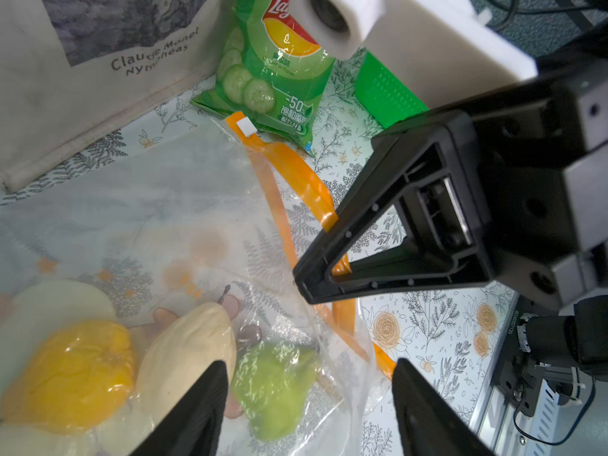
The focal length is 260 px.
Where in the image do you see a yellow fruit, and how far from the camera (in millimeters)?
(72, 374), 187 millimeters

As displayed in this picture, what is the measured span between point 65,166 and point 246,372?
26.6 centimetres

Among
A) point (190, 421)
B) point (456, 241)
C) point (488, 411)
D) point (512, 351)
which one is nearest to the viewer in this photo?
point (190, 421)

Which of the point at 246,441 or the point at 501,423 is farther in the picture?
the point at 501,423

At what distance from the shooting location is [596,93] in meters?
0.069

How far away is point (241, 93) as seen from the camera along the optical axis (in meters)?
0.295

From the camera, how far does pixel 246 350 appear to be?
0.260m

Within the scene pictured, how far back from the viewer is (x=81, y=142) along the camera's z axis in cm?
26.9

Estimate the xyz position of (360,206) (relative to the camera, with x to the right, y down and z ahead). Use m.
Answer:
(0.024, -0.009, 0.109)

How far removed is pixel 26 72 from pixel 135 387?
0.240 meters

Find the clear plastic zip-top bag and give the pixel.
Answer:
(174, 189)

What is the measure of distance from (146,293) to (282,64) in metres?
0.268

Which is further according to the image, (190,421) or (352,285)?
(352,285)

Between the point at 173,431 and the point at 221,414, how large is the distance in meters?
0.030

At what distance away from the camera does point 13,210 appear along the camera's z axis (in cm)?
23.9

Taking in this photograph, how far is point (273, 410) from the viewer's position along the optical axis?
234 millimetres

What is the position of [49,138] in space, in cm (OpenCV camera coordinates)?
(-23.9, -7.9, 24.2)

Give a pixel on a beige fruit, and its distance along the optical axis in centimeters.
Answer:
(190, 347), 21.1 centimeters

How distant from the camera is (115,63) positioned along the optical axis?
236 mm

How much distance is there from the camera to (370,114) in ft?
1.435
